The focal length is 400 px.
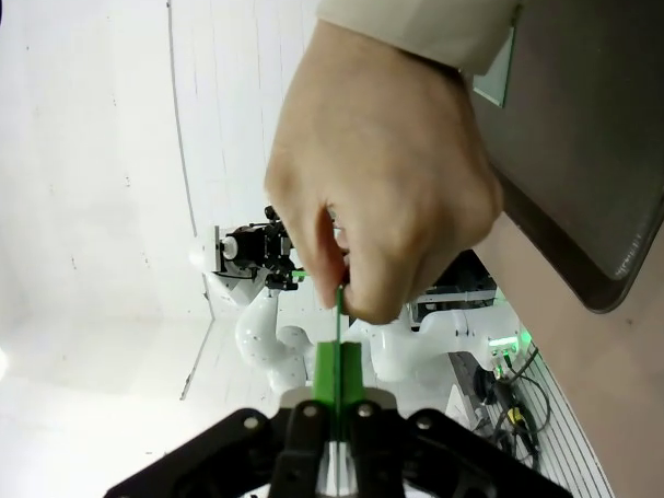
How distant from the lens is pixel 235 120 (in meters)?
3.032

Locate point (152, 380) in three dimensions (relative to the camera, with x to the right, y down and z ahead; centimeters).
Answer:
(-163.4, 118.7, 316.9)

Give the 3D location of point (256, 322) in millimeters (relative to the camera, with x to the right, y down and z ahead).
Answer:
(-190, 184, 960)

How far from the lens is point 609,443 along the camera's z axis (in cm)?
37.3

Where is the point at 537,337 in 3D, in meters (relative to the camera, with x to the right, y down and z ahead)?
(0.360, 0.154, 0.609)

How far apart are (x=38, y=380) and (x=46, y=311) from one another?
1.188 metres

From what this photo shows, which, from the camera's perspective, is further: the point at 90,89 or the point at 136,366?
the point at 136,366

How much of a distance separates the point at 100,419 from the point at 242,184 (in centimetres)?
240.3

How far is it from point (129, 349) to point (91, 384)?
59.0 cm

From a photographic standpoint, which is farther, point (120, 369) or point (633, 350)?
point (120, 369)

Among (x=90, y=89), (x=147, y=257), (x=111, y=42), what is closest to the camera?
(x=111, y=42)

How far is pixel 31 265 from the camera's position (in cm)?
353.2

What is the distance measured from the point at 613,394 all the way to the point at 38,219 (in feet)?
14.795

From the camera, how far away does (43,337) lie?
354.0 centimetres

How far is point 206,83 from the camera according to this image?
2836mm

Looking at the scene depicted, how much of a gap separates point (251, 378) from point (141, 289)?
5.173 ft

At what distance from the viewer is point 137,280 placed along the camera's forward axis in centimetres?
375.0

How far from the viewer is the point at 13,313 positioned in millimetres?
3750

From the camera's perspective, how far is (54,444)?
2.336 meters

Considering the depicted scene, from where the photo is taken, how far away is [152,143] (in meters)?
3.049

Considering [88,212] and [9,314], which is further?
[9,314]

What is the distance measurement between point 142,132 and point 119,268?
1.488 metres

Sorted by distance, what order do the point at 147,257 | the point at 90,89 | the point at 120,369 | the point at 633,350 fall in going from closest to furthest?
the point at 633,350 < the point at 90,89 < the point at 120,369 < the point at 147,257
